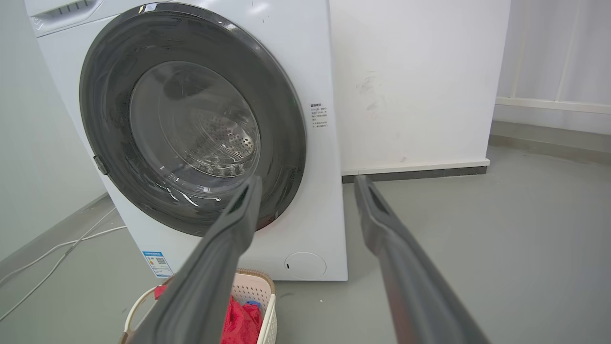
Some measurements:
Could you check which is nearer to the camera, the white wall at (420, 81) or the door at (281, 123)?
the door
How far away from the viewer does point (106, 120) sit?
approx. 49.1 cm
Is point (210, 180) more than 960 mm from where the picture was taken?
no
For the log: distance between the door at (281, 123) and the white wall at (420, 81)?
approx. 77.1 cm
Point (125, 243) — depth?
approx. 99.7 cm
